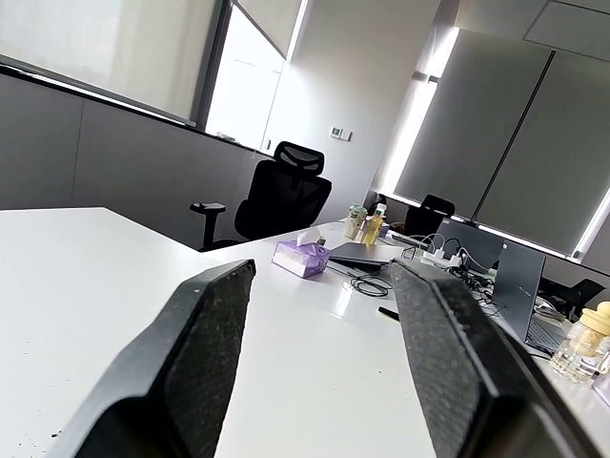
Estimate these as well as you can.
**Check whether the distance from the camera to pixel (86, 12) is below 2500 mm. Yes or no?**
Yes

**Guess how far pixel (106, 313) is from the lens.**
349 mm

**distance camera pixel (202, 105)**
1712 mm

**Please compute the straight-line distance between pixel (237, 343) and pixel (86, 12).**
1575 mm

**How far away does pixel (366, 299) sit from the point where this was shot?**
683 mm

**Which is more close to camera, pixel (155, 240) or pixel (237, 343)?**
Pixel (237, 343)

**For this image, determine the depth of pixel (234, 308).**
85 mm

